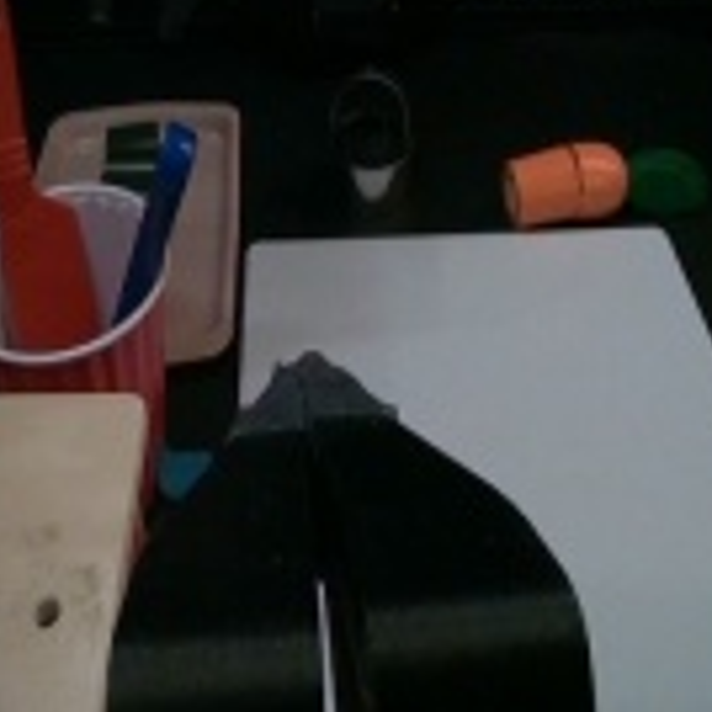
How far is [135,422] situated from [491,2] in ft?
1.67

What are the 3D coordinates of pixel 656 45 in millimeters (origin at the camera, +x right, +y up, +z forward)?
(242, 189, 671)

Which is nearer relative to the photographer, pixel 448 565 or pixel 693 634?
pixel 448 565

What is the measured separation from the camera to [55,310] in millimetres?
384

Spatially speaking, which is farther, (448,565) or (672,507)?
(672,507)

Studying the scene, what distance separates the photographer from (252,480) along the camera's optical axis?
10.7cm

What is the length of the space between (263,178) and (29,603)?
0.36 meters

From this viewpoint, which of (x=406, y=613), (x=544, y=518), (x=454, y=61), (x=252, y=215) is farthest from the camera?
(x=454, y=61)

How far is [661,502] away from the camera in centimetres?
42.5

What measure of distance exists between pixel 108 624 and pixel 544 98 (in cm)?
48.5

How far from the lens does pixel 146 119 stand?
62.5 cm

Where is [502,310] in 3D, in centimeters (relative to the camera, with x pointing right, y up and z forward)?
(8.7, 2.1, 50.2)

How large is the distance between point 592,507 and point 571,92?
0.30m

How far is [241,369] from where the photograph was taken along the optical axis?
0.48m

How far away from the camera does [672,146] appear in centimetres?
59.5

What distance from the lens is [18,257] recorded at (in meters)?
0.37

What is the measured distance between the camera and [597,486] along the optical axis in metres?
0.43

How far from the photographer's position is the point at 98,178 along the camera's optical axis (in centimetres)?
58.5

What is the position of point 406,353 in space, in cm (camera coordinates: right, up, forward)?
(2.9, 0.2, 48.4)

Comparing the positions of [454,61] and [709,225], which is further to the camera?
[454,61]

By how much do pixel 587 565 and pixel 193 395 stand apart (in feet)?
0.72

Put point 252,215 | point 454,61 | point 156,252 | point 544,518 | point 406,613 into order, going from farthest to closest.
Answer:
point 454,61 > point 252,215 > point 544,518 > point 156,252 > point 406,613

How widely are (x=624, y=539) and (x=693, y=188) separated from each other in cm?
21.5
